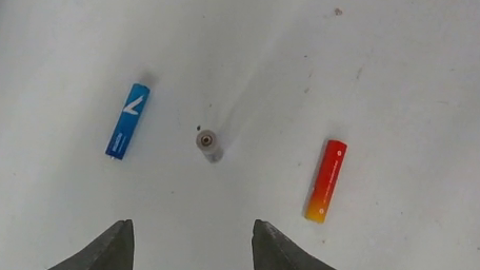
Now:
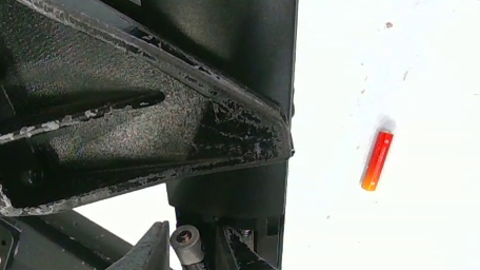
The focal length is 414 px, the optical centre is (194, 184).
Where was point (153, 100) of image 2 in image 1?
moved
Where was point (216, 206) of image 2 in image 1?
moved
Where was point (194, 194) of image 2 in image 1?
moved
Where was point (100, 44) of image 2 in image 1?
moved
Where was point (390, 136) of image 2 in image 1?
[342, 147]
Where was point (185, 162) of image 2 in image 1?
moved
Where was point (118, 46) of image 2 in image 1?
moved
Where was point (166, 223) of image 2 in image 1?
moved
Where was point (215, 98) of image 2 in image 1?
moved
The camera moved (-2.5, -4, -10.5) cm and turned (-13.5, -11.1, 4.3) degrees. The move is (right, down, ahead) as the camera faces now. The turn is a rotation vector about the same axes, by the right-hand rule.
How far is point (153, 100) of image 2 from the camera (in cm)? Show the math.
In image 1: it moved, so can't triangulate
Depth ≈ 10.8 cm
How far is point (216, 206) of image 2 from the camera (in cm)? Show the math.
In image 1: it moved, so can't triangulate
Depth ≈ 13.5 cm
